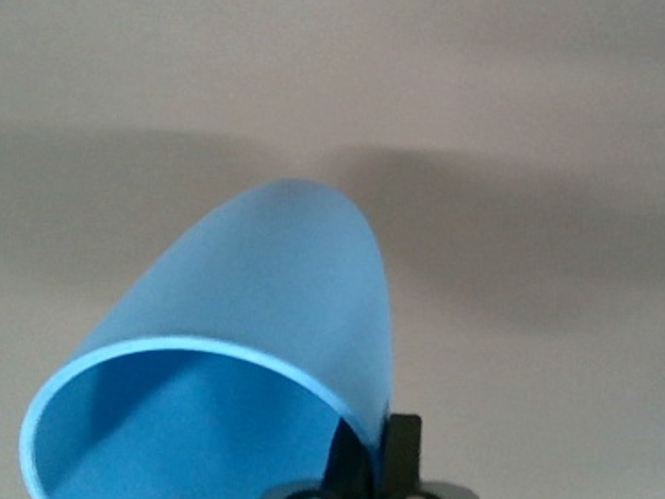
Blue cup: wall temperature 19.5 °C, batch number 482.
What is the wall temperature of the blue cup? The wall temperature of the blue cup is 19.5 °C.
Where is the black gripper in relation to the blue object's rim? The black gripper is at the right side of the rim, with one jaw inside it and one outside.
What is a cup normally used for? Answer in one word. Drinking
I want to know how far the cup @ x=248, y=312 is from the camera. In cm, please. 14.2 cm.
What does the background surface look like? Plain, greyish-beige surface
